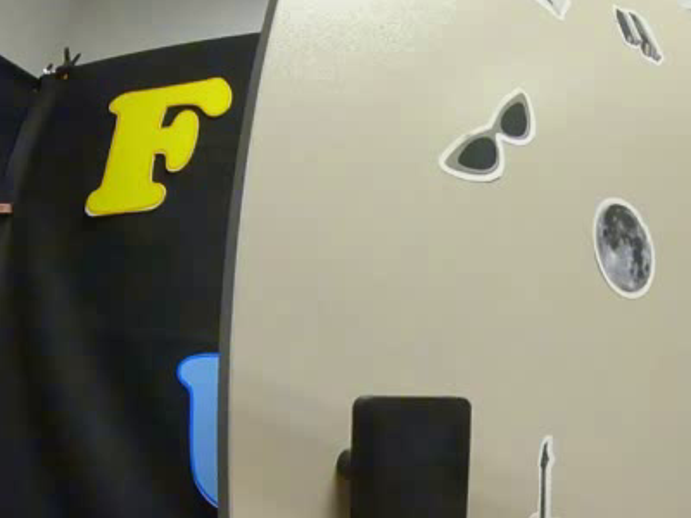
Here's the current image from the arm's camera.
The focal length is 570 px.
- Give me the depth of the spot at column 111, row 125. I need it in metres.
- That's 1.095 m.
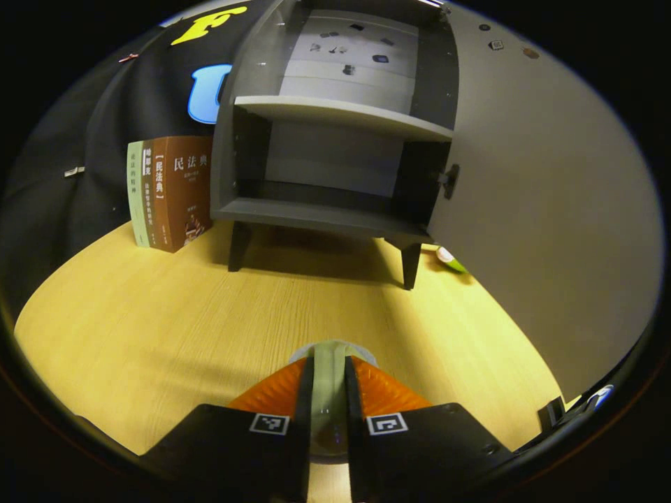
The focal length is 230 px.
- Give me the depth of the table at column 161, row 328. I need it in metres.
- That's 0.216 m.
